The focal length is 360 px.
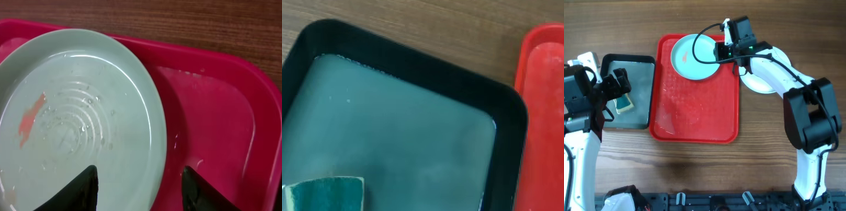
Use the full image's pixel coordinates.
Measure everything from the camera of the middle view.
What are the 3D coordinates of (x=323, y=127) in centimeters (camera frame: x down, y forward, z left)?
(1.7, 27.8, 7.9)

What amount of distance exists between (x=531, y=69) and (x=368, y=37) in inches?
6.54

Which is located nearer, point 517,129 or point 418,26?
point 517,129

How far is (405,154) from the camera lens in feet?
0.941

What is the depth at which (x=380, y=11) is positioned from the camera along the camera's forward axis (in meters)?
0.334

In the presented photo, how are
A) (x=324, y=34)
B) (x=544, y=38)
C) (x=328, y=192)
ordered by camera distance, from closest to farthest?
(x=328, y=192) < (x=324, y=34) < (x=544, y=38)

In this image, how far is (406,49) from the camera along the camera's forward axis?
0.914 ft

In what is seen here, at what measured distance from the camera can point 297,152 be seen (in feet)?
0.872

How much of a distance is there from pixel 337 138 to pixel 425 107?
7.8 cm

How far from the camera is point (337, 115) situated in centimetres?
28.5

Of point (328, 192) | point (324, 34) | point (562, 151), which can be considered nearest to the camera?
point (328, 192)

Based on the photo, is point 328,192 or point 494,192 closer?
point 328,192

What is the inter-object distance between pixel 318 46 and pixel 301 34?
0.032m

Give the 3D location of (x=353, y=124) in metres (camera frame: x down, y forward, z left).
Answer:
(0.015, 0.285, 0.056)

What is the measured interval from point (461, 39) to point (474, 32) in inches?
0.71

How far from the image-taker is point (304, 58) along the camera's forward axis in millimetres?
277

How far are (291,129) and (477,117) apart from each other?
156 mm

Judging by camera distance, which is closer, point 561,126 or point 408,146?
point 408,146

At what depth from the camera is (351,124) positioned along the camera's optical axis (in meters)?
0.285

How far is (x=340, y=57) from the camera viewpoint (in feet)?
0.993

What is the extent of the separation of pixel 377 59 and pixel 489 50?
0.380 feet

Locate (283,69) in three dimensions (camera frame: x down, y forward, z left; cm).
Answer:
(-2.6, 24.5, 9.8)

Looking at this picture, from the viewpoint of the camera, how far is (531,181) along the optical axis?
306mm
